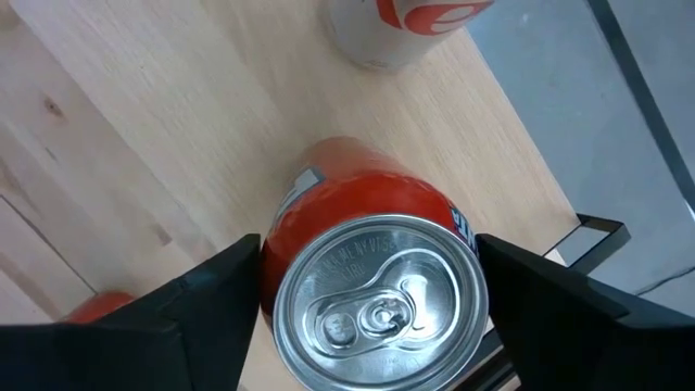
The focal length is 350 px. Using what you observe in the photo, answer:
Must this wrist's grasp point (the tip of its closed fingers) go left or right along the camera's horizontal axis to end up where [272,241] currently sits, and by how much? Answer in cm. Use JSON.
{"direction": "left", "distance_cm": 3.1}

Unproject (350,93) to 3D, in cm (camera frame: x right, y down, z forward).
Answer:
(0.2, -5.8, 20.5)

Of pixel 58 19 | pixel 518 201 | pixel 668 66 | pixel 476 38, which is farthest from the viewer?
pixel 668 66

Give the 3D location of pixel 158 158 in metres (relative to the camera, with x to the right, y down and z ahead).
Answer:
(-0.104, -0.020, 0.192)

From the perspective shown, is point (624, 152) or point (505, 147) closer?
point (505, 147)

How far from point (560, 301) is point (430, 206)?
3.4cm

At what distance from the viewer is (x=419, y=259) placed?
87mm

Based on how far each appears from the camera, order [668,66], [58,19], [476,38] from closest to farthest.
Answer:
[58,19], [476,38], [668,66]

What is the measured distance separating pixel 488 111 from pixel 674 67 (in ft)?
5.634

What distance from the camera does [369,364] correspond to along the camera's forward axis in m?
0.089

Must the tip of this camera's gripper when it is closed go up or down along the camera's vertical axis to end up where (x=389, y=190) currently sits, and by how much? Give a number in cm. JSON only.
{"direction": "up", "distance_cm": 1.9}

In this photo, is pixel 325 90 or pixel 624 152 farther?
pixel 624 152

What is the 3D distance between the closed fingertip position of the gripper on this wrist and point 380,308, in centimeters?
2.4

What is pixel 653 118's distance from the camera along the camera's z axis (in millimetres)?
1384

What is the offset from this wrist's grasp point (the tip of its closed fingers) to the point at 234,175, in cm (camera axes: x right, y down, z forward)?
(-7.5, -2.9, 9.1)

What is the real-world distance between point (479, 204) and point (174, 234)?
275mm

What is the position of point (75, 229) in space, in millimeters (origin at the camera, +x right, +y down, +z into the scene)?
(-250, 33, 322)

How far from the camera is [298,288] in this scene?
0.085 metres

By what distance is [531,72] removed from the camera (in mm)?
1288

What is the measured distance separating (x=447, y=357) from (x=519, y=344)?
0.018 meters

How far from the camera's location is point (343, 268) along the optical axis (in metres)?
0.085

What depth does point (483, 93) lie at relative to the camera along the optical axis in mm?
218

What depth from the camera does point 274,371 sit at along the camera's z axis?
366 millimetres

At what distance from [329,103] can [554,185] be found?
0.157 m

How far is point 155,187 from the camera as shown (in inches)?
12.98

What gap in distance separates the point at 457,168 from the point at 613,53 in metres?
1.542

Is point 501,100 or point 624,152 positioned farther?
point 624,152
